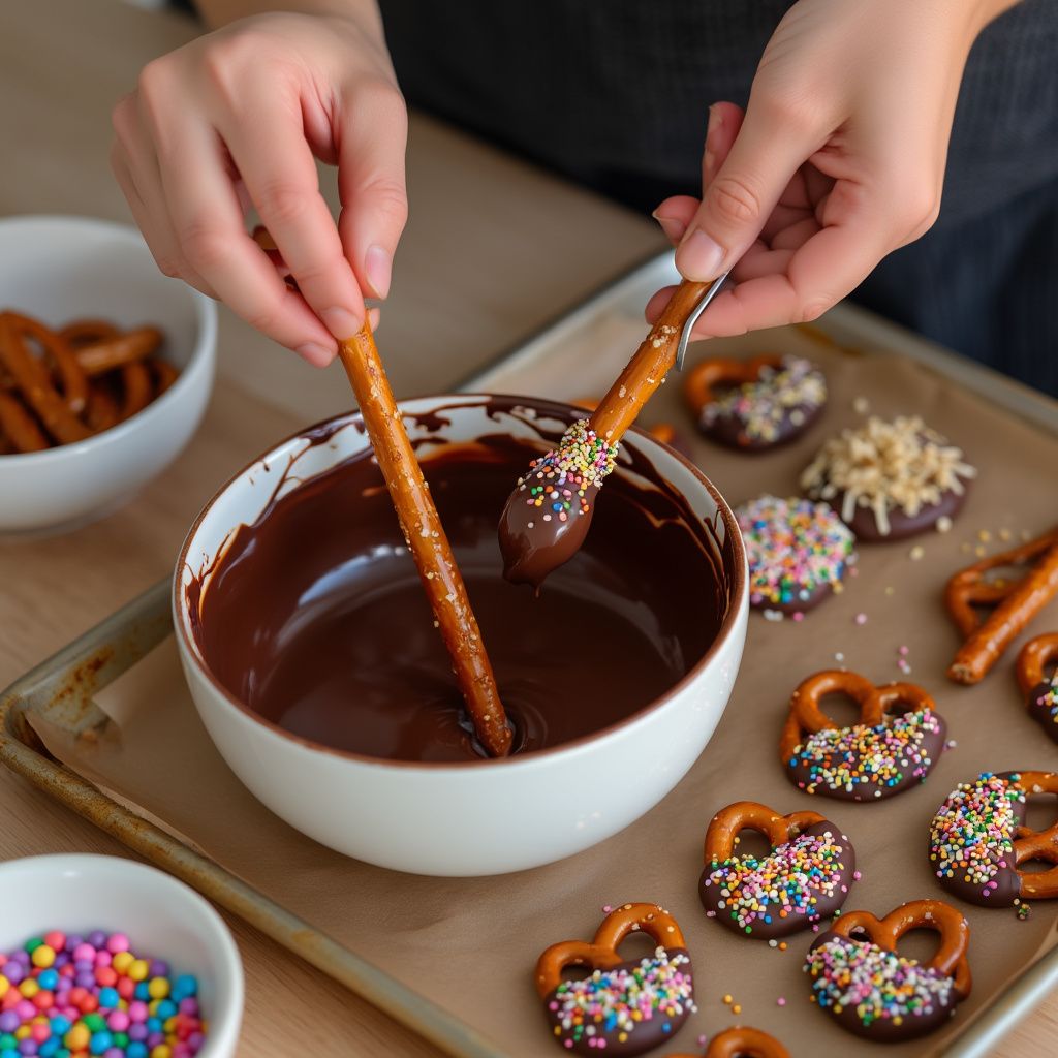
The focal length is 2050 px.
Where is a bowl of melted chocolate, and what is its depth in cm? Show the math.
Location: (381, 661)
Edge pixels: (178, 635), (741, 649)
Apparent size = √((741 - 178)² + (649 - 635)²) = 563 px
Actual size ≈ 16.8 cm
Depth = focal length · actual size / apparent size = 2050 · 16.8 / 563 = 61.2 cm
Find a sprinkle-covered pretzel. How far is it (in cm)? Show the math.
Location: (864, 743)
Edge pixels: (779, 743), (945, 733)
Apparent size = √((945 - 779)² + (743 - 733)²) = 166 px
Actual size ≈ 5.0 cm
Depth = focal length · actual size / apparent size = 2050 · 5.0 / 166 = 61.7 cm
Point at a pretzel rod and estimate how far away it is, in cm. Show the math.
Location: (428, 538)
Edge pixels: (354, 339), (503, 754)
Apparent size = √((503 - 354)² + (754 - 339)²) = 441 px
Actual size ≈ 12.6 cm
Depth = focal length · actual size / apparent size = 2050 · 12.6 / 441 = 58.6 cm
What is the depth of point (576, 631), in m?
0.628
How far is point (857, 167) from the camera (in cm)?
58.5
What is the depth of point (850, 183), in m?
0.590
